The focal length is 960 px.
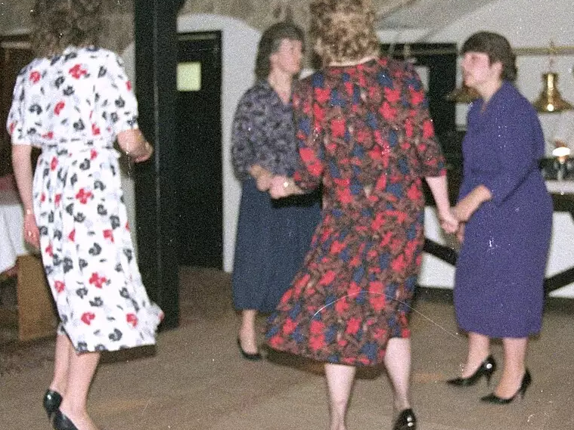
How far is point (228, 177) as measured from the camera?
8.40m

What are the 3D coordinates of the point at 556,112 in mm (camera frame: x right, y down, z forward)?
(1947, -743, 6855)

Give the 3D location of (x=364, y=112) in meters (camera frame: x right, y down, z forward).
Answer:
(0.26, -0.34, 3.15)

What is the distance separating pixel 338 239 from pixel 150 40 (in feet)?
9.88

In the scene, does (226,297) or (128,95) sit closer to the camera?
(128,95)

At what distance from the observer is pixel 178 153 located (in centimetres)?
875

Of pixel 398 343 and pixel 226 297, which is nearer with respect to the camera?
pixel 398 343

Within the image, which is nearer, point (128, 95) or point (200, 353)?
point (128, 95)

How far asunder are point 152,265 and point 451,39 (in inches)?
156

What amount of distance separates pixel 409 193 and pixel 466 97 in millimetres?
3846

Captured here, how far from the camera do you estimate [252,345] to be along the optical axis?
196 inches

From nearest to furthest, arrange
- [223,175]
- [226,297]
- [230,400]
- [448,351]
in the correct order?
[230,400], [448,351], [226,297], [223,175]

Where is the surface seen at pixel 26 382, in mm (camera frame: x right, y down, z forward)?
(-1247, 800, 4638)

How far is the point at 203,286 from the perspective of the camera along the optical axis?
301 inches

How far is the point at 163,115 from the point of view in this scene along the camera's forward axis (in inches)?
231

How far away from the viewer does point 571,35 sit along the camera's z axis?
817 cm

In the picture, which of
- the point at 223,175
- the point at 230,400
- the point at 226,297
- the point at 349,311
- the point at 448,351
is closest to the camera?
the point at 349,311

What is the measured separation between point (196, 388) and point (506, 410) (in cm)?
142

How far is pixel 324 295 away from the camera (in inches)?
126

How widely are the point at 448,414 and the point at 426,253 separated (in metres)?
2.96

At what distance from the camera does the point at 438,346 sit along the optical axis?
5.25 m

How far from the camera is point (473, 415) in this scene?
155 inches

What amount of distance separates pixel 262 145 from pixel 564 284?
2749mm
